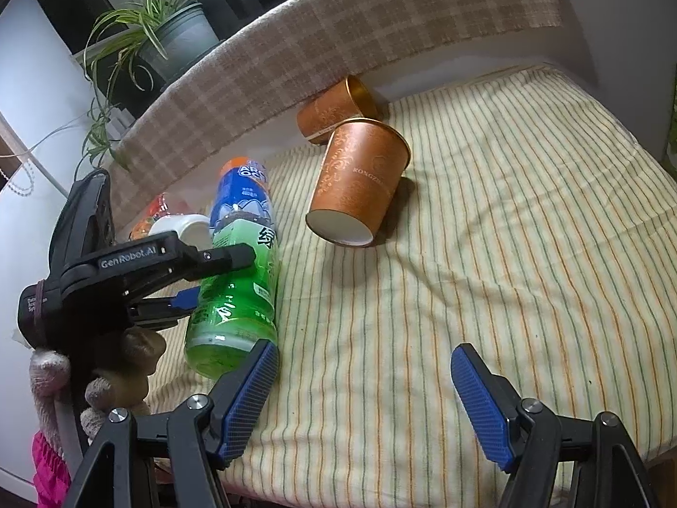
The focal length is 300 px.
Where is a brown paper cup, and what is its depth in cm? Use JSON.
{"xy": [365, 162], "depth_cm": 20.3}
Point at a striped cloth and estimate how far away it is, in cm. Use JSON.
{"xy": [536, 237], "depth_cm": 16.8}
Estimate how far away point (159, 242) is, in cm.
13.5
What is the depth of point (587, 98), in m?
0.211
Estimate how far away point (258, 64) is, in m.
0.291
